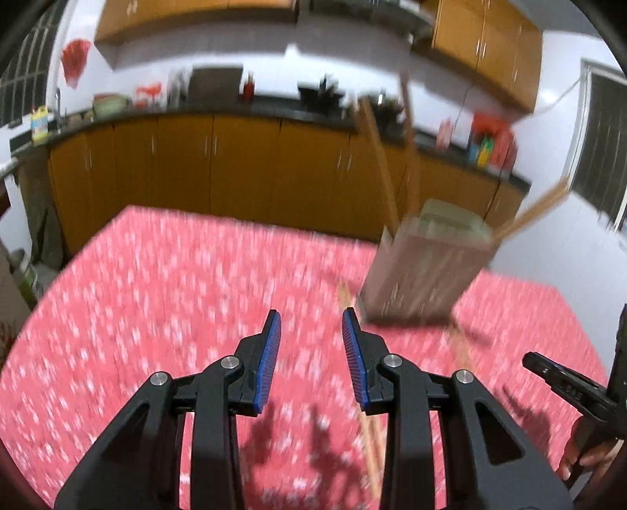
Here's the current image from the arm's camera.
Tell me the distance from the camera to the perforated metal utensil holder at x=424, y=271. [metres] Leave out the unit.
0.23
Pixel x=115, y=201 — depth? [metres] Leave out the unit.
1.25
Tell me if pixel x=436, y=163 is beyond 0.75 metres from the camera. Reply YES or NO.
YES
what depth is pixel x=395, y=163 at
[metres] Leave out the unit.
1.27
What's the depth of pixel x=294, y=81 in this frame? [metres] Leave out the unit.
1.42
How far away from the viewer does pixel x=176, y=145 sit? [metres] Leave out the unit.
1.14
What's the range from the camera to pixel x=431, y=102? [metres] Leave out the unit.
1.49
